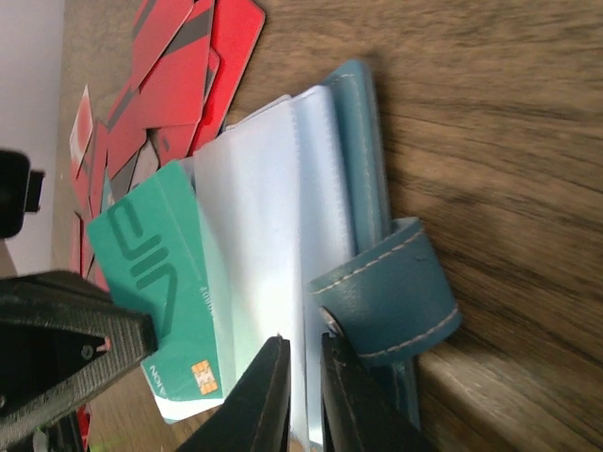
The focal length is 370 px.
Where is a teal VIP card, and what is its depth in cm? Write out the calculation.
Location: (145, 240)
Edge pixels: (133, 190), (206, 409)
Apparent size = sqrt((206 - 133)**2 + (409 - 190)**2) = 231 px
True size ~ 8.5 cm
Distance = focal length * true size / apparent size = 370 * 8.5 / 231 = 13.6 cm
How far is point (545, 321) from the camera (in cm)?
6.6
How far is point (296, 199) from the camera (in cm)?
9.7
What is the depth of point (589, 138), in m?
0.061
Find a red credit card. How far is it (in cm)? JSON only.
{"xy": [237, 18], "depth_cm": 14.0}
